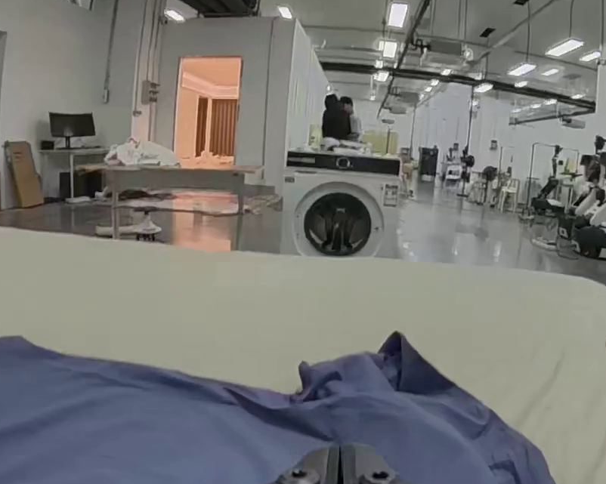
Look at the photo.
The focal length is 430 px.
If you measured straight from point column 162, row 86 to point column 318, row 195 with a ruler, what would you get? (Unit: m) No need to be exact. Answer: Around 6.03 meters.
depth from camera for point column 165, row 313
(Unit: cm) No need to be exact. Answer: Estimated at 69 centimeters.
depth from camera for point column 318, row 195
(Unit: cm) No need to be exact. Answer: The camera is 217 centimeters from point column 318, row 195.
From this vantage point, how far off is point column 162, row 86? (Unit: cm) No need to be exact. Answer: The depth is 703 centimeters.
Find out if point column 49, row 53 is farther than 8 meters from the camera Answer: No.
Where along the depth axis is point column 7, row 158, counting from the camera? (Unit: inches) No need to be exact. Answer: Looks like 190 inches.
